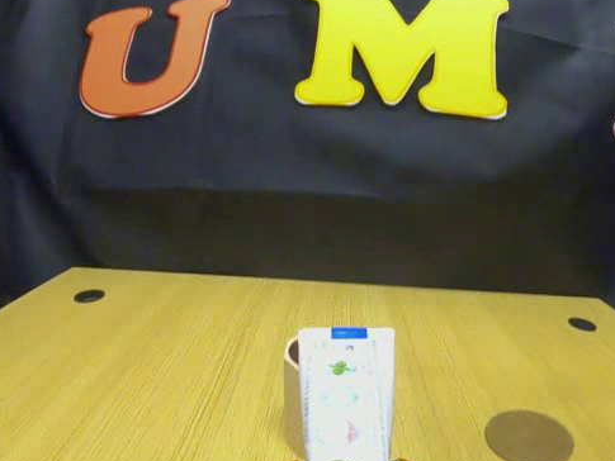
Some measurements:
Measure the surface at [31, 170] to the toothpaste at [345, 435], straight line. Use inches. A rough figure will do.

Close to 33 in.

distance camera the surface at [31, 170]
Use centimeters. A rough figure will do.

The surface at [31, 170] sits about 69 cm away.

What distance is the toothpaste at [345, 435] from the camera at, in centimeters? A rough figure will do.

The depth is 12 cm.

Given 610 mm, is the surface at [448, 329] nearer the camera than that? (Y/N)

Y

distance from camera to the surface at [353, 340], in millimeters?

It's 138 mm away.

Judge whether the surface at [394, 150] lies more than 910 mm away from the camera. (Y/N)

N

